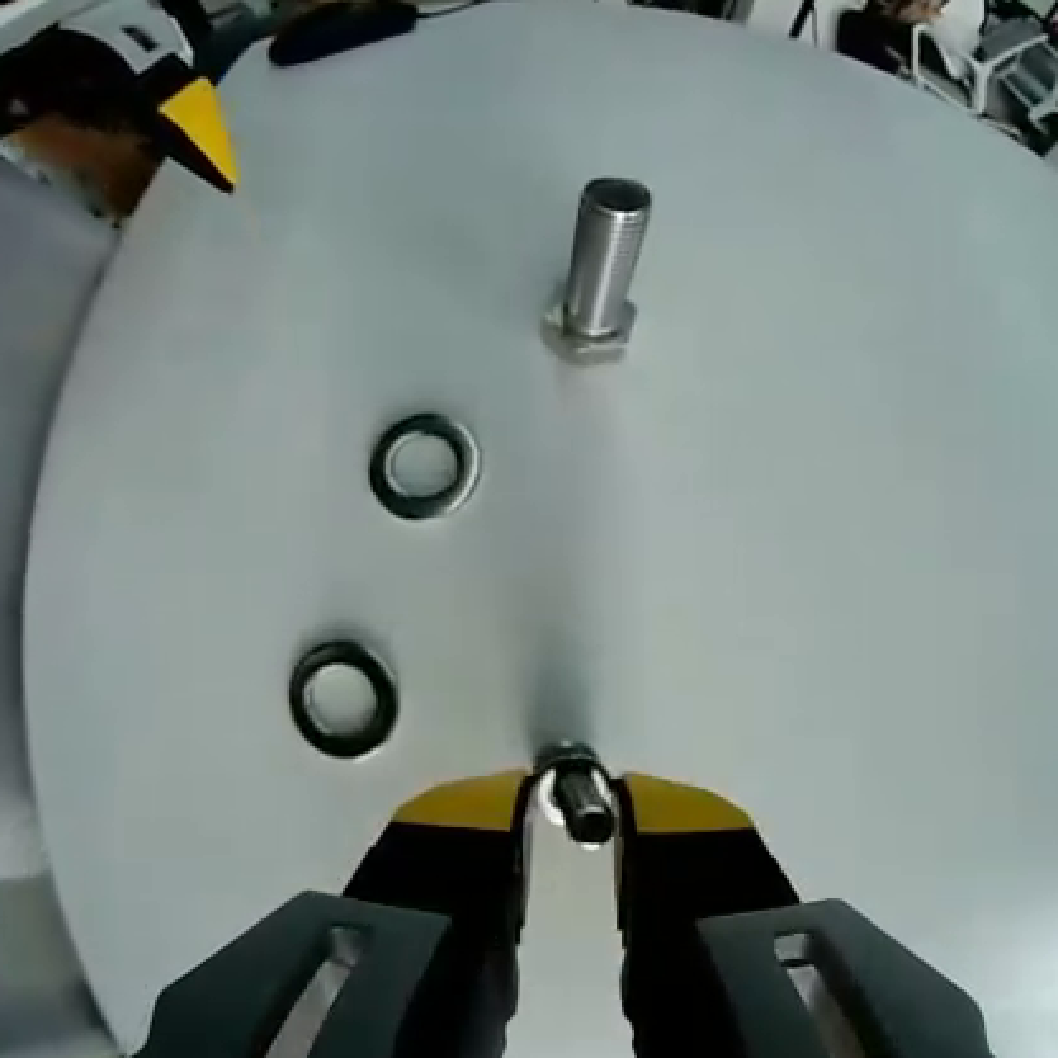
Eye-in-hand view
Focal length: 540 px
### Range to the small washer at (442, 430)?
about 16.9 cm

### The small washer at (442, 430) width?
about 3.5 cm

